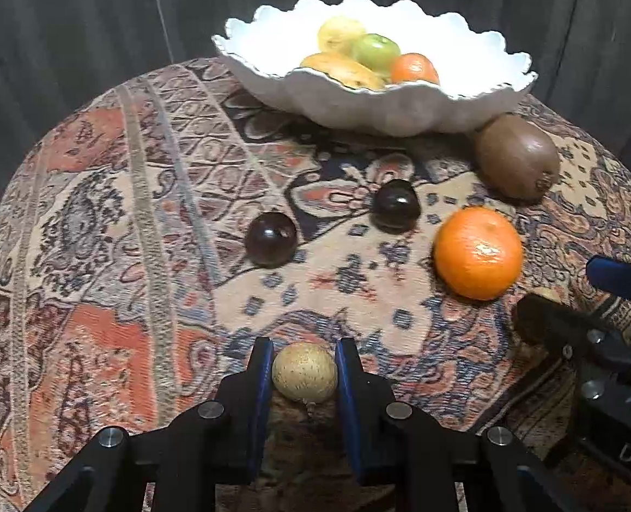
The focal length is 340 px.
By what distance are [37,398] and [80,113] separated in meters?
0.337

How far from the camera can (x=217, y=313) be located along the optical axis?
0.498ft

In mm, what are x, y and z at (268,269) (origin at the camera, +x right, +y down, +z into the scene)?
(-23, 7, 167)

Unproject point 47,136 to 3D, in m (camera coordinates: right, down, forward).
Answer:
(-0.312, -0.143, 0.280)

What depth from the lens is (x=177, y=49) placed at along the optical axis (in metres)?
0.428

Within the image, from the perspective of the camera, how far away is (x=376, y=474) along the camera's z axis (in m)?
0.061

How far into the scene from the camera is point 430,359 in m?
0.136

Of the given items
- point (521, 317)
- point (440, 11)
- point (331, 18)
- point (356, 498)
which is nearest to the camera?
point (356, 498)

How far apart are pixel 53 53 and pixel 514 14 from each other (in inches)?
26.93

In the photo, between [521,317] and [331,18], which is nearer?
[521,317]

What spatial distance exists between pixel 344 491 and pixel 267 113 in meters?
0.269

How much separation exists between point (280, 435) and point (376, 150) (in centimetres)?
19.3

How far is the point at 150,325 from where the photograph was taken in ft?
0.480

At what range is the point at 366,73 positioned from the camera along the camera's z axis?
24.1cm

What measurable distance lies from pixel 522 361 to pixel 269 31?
364 millimetres

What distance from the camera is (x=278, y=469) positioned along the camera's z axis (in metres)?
0.107

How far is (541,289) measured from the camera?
154mm

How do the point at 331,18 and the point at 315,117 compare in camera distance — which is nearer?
the point at 315,117

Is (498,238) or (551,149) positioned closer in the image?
(498,238)

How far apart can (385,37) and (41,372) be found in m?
0.370

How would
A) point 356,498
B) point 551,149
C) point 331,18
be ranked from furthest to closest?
1. point 331,18
2. point 551,149
3. point 356,498

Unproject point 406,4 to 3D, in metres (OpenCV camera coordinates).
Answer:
(0.114, -0.309, 0.314)

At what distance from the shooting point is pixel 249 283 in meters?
0.162
